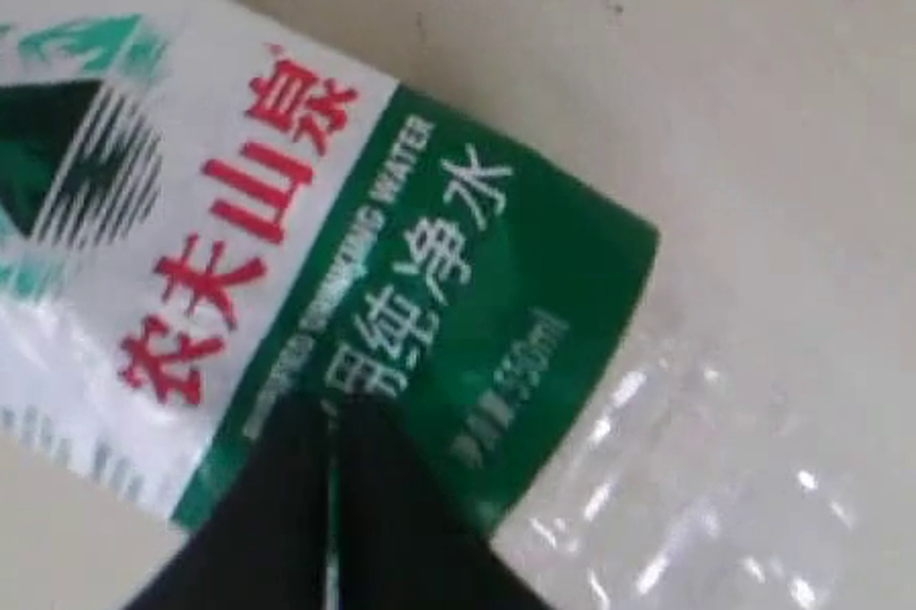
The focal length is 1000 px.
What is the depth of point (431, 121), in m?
0.12
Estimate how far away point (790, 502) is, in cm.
15.6
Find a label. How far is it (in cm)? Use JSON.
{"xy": [137, 215], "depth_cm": 11.4}
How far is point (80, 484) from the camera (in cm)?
18.5
